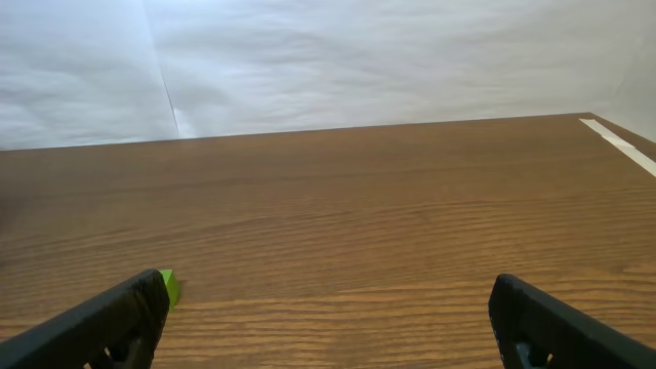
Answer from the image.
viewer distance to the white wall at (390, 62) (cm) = 56.9
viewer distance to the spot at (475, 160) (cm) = 50.6
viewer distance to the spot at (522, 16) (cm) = 54.2
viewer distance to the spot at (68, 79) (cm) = 55.0
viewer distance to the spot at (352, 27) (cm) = 53.5
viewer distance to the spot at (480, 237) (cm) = 36.5
